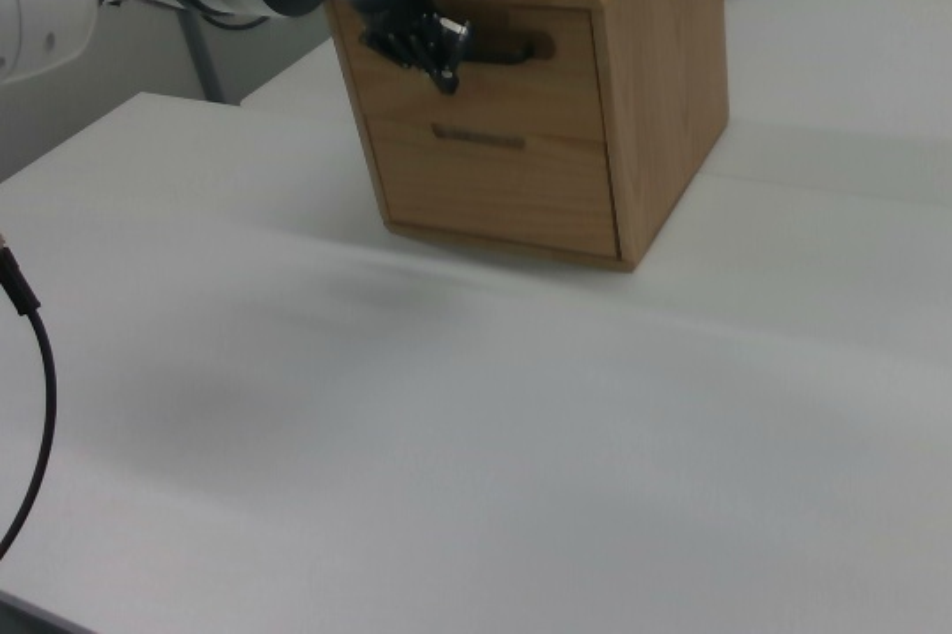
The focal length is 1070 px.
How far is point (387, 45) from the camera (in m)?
1.080
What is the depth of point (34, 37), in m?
0.636
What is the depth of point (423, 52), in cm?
105.1
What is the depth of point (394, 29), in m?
0.999
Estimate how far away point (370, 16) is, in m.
0.988
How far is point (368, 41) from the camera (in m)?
1.076
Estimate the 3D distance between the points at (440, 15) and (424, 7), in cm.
2.6
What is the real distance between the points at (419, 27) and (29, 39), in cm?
43.7
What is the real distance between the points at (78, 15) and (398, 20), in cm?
36.7
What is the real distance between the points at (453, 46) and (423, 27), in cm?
3.4
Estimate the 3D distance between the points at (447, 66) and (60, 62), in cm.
44.4
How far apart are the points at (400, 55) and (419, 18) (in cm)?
8.1
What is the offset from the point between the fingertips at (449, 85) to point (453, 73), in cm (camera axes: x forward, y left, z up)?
-2.3, -0.6, 1.0
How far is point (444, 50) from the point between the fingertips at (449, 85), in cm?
5.4
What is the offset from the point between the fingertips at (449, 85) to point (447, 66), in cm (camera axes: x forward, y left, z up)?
-5.8, -0.4, 1.3
